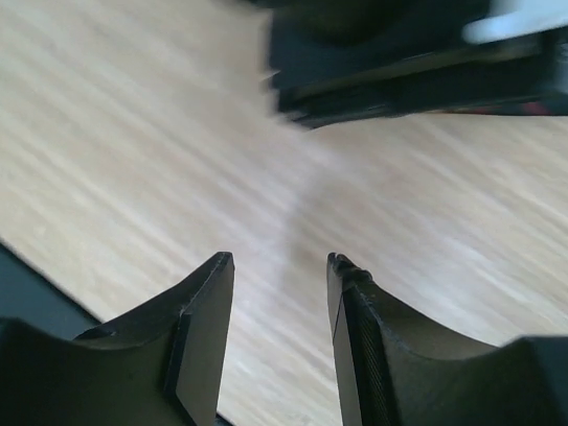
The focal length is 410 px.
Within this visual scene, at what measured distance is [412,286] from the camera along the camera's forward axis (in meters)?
0.233

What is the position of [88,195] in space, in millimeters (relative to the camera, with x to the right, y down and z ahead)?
(-125, -11, 262)

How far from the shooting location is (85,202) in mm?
262

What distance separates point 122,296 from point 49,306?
0.170ft

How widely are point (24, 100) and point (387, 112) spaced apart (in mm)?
244

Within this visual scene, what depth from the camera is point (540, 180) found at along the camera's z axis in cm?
22.2

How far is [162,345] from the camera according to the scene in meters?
0.070

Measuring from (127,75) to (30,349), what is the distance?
0.251 m

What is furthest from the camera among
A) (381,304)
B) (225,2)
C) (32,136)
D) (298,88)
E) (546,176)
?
(32,136)

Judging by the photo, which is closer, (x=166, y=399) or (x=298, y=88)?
(x=166, y=399)

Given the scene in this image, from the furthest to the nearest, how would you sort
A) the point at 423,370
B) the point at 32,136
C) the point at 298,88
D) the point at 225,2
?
the point at 32,136 > the point at 225,2 > the point at 298,88 > the point at 423,370

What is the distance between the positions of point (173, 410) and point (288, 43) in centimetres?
12.0

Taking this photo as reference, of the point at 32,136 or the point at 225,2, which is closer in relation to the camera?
the point at 225,2

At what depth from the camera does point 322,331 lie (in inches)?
9.44

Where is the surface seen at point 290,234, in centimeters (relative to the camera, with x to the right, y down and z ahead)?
(0.4, 1.3, 24.2)

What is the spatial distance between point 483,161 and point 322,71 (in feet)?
0.444

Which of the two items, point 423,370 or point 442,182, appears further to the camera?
point 442,182

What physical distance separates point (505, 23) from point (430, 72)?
2.8 cm

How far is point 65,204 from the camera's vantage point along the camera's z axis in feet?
0.866

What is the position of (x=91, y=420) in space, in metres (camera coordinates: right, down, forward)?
(-0.024, 0.026, 0.050)

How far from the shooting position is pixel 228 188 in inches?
9.75

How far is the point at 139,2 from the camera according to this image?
25.5cm

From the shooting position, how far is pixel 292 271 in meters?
0.242
